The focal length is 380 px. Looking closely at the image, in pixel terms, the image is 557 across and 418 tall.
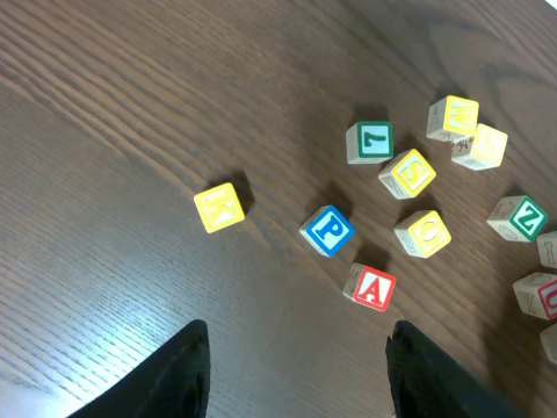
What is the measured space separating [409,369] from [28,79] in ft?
1.123

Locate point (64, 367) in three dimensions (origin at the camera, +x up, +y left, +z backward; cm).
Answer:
(-12.2, 16.5, -29.6)

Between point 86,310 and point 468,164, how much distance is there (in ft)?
1.130

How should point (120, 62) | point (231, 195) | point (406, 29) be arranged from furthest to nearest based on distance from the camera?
point (406, 29) > point (120, 62) > point (231, 195)

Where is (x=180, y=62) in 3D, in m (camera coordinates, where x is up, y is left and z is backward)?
(0.121, 0.080, -0.315)

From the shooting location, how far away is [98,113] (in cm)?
30.6

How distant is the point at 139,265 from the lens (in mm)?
305

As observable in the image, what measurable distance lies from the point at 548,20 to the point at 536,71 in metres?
0.055

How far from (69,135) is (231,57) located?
0.473 feet

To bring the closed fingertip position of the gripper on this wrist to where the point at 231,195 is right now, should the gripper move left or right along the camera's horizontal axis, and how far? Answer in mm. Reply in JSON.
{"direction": "left", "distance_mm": 38}

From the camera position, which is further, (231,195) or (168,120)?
(168,120)

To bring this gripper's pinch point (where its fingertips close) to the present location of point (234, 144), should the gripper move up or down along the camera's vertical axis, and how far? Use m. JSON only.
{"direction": "up", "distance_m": 0.088}

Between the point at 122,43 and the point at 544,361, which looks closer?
the point at 122,43

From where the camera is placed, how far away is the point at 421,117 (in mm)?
338

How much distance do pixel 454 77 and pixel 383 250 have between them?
0.175 m

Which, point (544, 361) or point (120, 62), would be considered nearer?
point (120, 62)

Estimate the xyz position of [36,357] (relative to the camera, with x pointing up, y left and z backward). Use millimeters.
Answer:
(-113, 184, -294)

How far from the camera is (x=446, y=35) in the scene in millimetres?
344

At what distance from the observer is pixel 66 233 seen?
11.80 inches

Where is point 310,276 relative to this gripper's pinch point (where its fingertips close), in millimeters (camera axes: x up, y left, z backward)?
(-24, -24, -226)

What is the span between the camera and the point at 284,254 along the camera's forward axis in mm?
319

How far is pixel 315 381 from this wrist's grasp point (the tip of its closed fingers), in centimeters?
25.1

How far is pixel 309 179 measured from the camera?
0.324m

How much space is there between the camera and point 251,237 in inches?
12.45

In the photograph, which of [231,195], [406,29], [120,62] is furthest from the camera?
[406,29]

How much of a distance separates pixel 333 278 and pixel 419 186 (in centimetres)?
10.5

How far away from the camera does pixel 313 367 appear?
0.318 m
